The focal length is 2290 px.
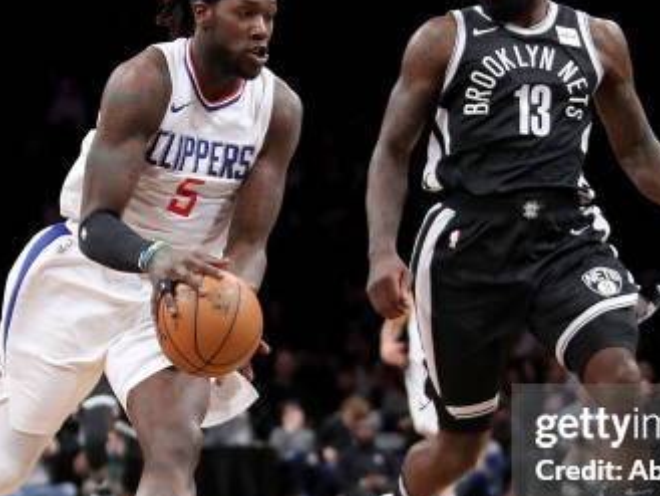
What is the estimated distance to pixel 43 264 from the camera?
6.84 m

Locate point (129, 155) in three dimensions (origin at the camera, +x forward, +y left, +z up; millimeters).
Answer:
(6470, 563, 259)

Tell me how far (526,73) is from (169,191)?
1210 mm

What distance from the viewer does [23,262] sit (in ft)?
22.8

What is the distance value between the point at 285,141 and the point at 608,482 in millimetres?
1425

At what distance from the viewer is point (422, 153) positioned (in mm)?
24982

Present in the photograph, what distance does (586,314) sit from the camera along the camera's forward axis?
6.93 meters

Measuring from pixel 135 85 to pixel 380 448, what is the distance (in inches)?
511

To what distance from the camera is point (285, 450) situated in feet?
65.1

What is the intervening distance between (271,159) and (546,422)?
12.5 m

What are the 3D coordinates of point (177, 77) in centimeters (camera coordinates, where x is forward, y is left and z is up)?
(658, 44, 49)

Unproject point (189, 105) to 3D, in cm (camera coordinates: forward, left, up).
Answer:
(658, 40, 41)

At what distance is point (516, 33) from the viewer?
7175 millimetres

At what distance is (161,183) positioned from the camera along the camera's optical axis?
21.9 feet

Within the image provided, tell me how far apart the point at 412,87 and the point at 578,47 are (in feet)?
1.79

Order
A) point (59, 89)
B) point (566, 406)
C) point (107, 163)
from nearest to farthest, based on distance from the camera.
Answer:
point (107, 163)
point (566, 406)
point (59, 89)

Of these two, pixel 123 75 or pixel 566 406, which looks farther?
pixel 566 406

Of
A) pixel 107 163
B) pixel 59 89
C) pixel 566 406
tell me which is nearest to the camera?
pixel 107 163

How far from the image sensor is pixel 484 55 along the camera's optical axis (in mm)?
7107

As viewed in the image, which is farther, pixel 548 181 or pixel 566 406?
pixel 566 406

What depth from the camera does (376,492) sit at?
18611 mm

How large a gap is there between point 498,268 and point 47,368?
4.65 ft
